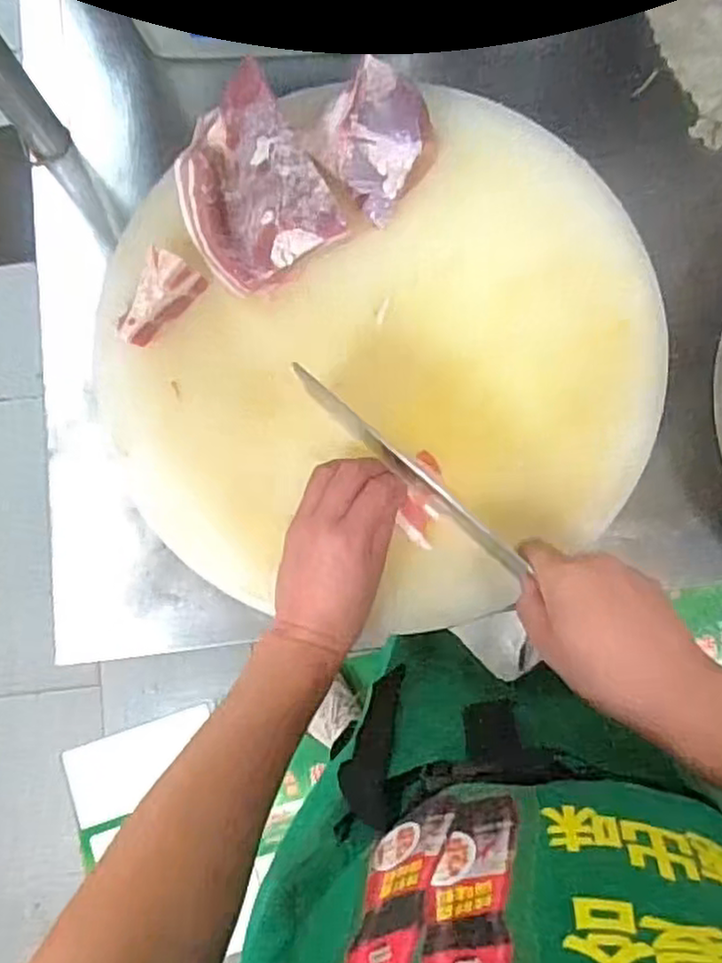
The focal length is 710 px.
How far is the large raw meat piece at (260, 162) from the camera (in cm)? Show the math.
Opposite edges: (240, 63), (345, 237)
Actual size ≈ 15.8 cm
Size in pixels = √((345 − 240)² + (237 − 63)²) = 203 px
Distance = focal length × actual size / size in pixels = 710 × 15.8 / 203 = 55.3 cm
